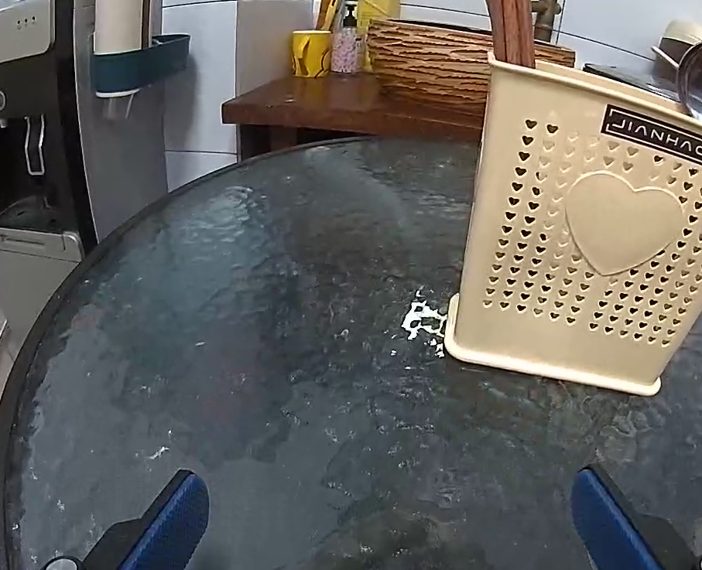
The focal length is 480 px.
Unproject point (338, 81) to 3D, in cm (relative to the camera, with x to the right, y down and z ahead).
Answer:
(-3.2, -42.7, 93.3)

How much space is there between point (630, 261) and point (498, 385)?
95 mm

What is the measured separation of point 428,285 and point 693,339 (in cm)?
20.3

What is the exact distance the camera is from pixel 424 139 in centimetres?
60.1

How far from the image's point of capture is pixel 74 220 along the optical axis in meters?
0.690

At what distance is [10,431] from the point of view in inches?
7.54

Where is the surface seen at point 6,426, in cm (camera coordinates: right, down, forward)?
(-18.4, 6.7, 19.4)

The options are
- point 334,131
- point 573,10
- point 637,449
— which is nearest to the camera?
point 637,449

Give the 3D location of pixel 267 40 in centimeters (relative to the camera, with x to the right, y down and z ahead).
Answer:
(-17.4, -49.3, 85.5)

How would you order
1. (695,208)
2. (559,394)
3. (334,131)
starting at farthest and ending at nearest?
(334,131)
(559,394)
(695,208)

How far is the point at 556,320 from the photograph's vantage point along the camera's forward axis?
224 mm

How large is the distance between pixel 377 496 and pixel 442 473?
0.031 meters

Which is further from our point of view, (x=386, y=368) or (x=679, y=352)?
(x=679, y=352)

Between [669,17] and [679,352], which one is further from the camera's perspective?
[669,17]

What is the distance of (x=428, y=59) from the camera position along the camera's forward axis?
2.249ft

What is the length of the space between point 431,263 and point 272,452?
191 mm

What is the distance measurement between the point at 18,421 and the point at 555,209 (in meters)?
0.284

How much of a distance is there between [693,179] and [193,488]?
216 millimetres

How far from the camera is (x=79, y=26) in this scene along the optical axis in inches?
21.32

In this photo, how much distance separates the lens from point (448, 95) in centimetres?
71.5

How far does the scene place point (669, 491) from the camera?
6.96 inches

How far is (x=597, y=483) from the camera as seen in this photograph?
8.9 centimetres

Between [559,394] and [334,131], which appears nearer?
[559,394]
